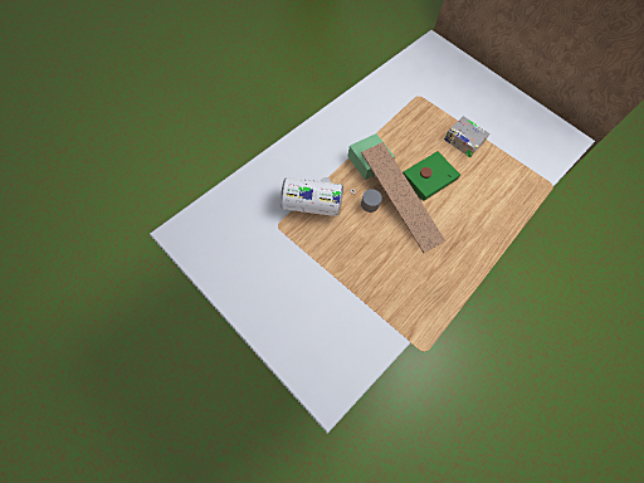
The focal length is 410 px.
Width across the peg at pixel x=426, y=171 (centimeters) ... 2.6
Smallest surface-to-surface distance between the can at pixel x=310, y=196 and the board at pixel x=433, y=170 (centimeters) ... 14.6
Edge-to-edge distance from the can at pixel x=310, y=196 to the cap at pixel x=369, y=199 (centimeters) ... 4.2
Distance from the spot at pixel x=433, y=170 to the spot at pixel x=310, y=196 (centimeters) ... 29.2
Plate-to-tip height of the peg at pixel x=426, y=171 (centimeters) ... 0.6
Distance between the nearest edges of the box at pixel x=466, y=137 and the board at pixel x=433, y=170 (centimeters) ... 5.2
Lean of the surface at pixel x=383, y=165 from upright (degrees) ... 79
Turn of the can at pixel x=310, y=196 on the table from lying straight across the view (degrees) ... 7
